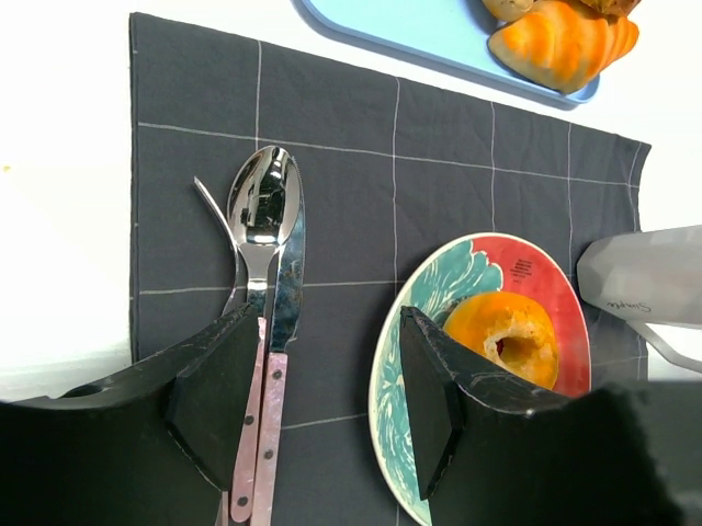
In the comparison between the spoon at (264, 209) and the surface at (445, 189), the closer to the camera is the spoon at (264, 209).
The depth of the surface at (319, 254) is 27.1cm.
The surface at (333, 79) lies at roughly 27.8cm from the camera.
The surface at (448, 492) has a depth from the camera of 7.9cm.
From the viewpoint of this photo, the surface at (206, 336) is 11.0cm away.
The camera's distance to the surface at (357, 186) comes out to 28.5cm.
